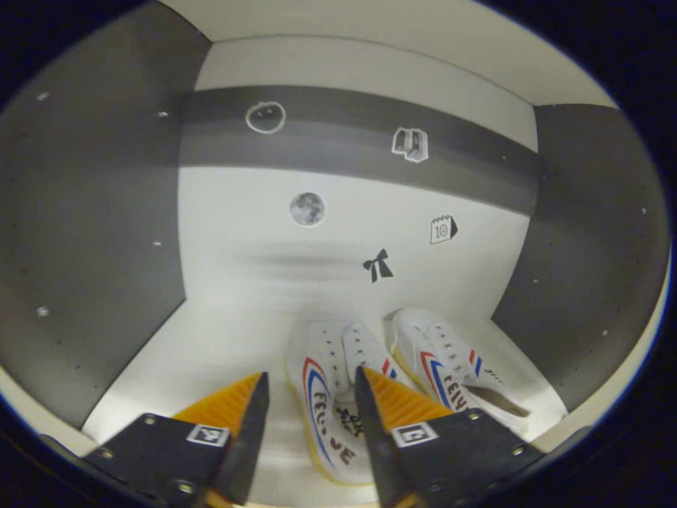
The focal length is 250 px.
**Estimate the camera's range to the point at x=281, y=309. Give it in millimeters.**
The point at x=281, y=309 lies at roughly 307 millimeters from the camera.

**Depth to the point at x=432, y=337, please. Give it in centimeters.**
From the viewpoint of this photo, the point at x=432, y=337 is 25.8 centimeters away.

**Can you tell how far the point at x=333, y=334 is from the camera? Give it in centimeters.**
The point at x=333, y=334 lies at roughly 24.8 centimeters from the camera.

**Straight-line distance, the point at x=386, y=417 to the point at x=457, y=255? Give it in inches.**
The direct distance between the point at x=386, y=417 and the point at x=457, y=255 works out to 10.8 inches.

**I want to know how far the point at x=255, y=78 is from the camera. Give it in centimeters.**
Relative to the camera, the point at x=255, y=78 sits at a depth of 19.1 centimeters.

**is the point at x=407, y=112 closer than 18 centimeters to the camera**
No.

